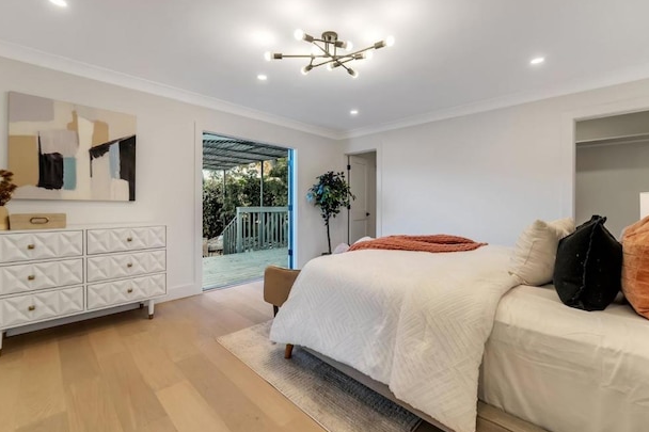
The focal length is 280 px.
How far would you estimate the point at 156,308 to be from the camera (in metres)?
3.08

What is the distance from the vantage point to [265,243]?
6729 mm

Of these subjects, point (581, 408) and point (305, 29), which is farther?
point (305, 29)

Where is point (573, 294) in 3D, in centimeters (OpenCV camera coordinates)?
(104, 33, 121)

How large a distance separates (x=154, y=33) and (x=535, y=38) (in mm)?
3049

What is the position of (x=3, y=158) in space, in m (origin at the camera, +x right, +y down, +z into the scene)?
(-2.73, -0.49, 2.34)

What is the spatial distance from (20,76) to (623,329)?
4281 millimetres

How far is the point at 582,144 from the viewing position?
4252 mm

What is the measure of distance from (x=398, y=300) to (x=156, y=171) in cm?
304

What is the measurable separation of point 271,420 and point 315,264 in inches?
36.7

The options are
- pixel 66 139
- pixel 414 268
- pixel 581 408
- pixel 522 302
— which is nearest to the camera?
pixel 581 408

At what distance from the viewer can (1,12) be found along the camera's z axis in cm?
192

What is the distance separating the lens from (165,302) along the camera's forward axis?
3.26 meters

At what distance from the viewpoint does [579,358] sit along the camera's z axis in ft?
3.39

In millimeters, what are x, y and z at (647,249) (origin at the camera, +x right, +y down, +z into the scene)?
(1234, 126, 1107)

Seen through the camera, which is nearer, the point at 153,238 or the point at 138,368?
the point at 138,368

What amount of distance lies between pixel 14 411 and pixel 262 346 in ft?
4.68

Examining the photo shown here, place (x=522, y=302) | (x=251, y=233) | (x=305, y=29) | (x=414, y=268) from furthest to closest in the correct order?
(x=251, y=233), (x=305, y=29), (x=414, y=268), (x=522, y=302)

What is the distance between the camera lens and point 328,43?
84.2 inches

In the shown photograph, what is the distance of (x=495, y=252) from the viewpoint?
2329 millimetres

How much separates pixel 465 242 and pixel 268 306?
2175 millimetres

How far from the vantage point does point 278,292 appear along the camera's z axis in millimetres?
2452
